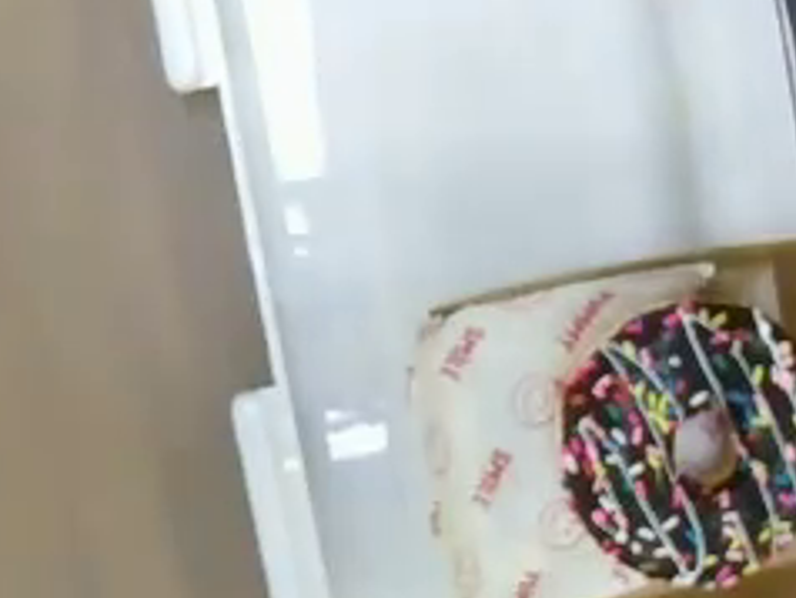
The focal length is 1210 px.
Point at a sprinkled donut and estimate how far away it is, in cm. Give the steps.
Pixel: (697, 369)
Opposite edges: (599, 542), (795, 345)
Apparent size = √((795 − 599)² + (542 − 345)²) = 278 px
True size ≈ 8.9 cm
Depth = focal length × true size / apparent size = 1210 × 8.9 / 278 = 38.7 cm
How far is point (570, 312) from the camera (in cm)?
37.6
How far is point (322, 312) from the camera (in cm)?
39.6
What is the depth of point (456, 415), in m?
0.389
